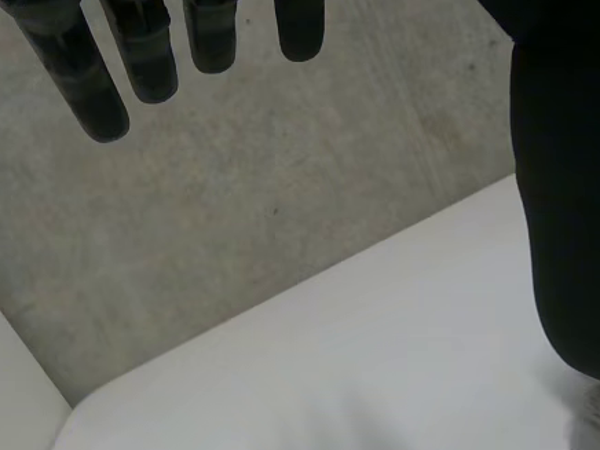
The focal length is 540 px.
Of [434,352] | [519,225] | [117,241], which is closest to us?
[434,352]

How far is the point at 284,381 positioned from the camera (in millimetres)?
477

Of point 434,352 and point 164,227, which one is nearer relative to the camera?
point 434,352

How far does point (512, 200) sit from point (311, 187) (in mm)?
247

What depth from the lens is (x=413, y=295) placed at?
1.714ft

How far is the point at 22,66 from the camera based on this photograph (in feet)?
2.080

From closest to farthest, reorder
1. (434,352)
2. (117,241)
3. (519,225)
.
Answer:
(434,352) → (519,225) → (117,241)

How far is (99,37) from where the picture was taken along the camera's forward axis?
0.636 metres

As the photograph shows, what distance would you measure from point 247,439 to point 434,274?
25.1 cm

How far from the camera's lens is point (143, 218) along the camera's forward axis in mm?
681

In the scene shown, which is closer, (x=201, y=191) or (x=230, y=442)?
(x=230, y=442)

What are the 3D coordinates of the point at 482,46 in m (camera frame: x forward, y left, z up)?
(0.696, -0.233, 0.227)

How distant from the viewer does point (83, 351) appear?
0.702 metres

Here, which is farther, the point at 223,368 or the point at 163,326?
the point at 163,326

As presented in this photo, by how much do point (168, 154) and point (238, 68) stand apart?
0.134 meters

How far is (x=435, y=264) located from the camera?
565 mm

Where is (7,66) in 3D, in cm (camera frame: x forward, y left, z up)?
(63.2, 32.9, 17.7)

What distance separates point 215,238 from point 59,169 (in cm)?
20.0

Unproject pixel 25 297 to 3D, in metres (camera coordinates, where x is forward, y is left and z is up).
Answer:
(0.681, 0.343, -0.092)

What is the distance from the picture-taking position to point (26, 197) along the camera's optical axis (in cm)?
66.0

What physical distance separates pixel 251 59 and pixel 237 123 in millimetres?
76

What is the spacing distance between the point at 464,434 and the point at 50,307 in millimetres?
560

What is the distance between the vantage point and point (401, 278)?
578 mm
